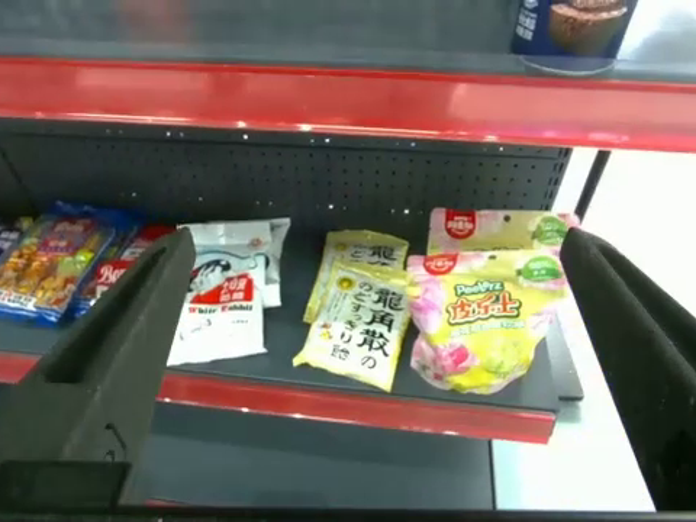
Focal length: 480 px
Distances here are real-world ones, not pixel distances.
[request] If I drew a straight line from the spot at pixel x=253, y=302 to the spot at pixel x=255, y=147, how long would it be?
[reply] Roughly 23.2 centimeters.
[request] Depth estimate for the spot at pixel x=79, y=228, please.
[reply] Roughly 77.6 centimeters.
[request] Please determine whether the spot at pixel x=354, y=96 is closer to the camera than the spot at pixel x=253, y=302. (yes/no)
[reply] Yes.
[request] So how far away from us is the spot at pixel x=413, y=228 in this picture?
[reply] The depth is 78.4 centimeters.
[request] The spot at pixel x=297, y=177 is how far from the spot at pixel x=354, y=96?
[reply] Close to 44.5 centimeters.
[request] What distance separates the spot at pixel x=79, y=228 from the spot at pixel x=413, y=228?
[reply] roughly 55.2 centimeters
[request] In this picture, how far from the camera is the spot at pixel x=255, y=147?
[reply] I'd estimate 70.9 centimeters.
